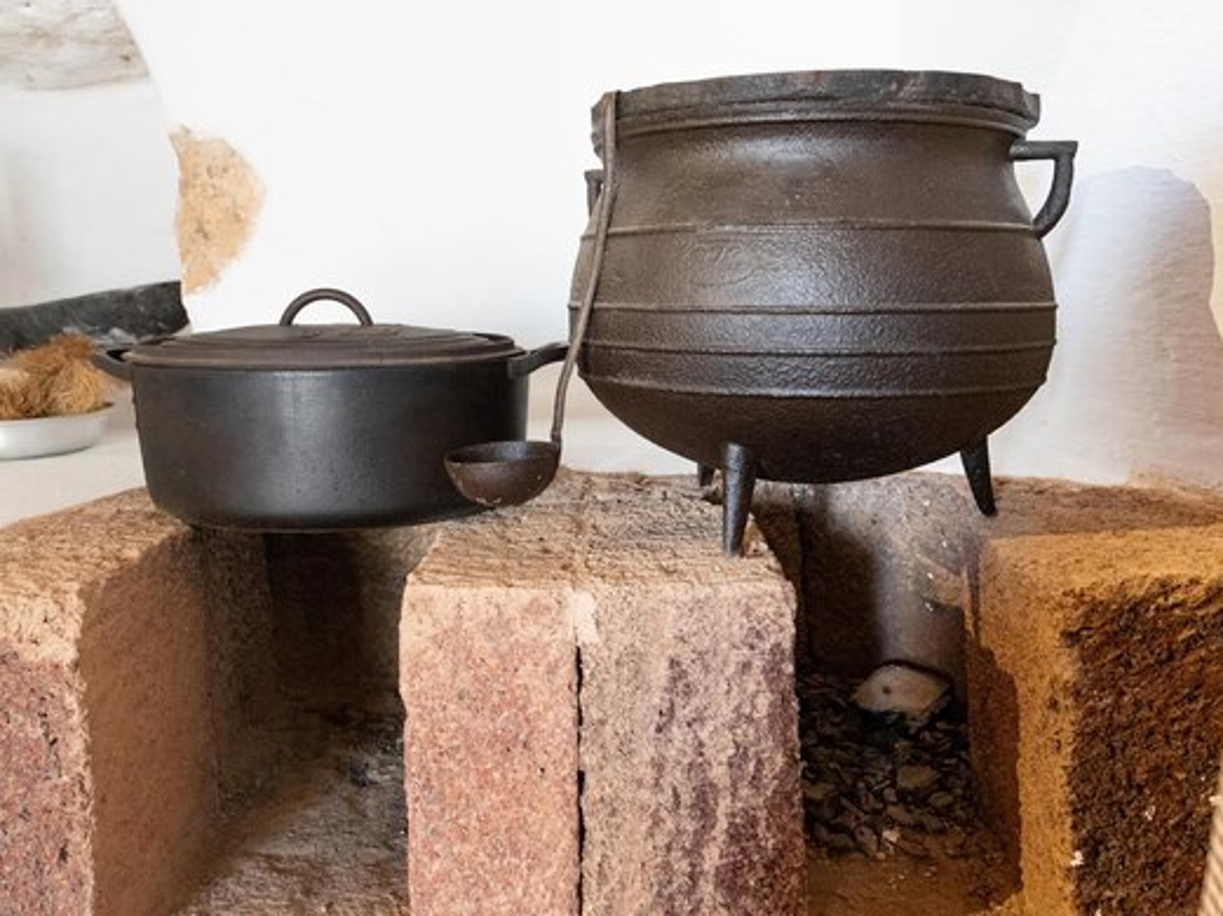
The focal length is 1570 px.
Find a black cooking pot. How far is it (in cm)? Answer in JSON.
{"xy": [322, 416], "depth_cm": 110.4}
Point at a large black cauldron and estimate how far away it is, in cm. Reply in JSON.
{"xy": [820, 273], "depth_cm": 98.1}
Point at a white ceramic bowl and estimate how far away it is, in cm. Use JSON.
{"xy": [22, 435], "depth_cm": 167.0}
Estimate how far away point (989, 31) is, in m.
1.344
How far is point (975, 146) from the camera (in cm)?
102.7
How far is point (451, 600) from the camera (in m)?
0.989
